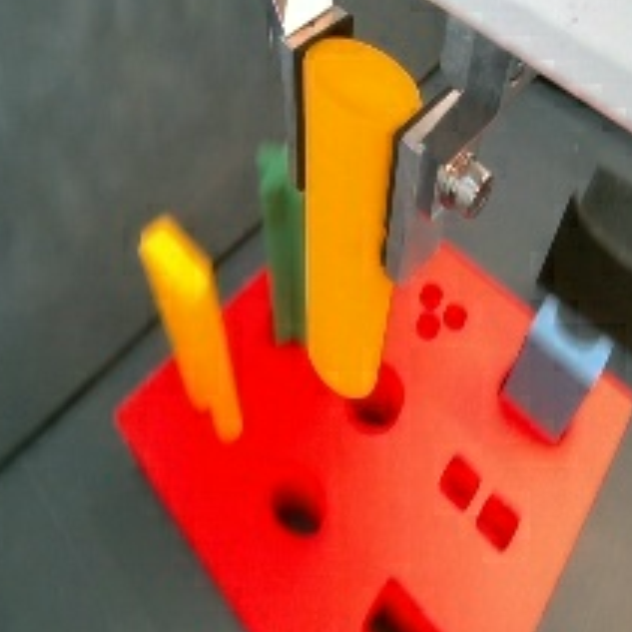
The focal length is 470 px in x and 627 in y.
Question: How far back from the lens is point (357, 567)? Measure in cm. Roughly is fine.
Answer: Around 24 centimetres.

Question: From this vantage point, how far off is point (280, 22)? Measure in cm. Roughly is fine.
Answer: Looks like 12 centimetres.

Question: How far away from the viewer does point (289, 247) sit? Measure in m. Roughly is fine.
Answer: Maybe 0.26 metres.

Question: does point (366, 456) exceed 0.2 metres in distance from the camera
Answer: yes

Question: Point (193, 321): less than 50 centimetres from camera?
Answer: yes

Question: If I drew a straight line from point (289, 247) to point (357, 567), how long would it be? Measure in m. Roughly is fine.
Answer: The distance is about 0.13 metres.

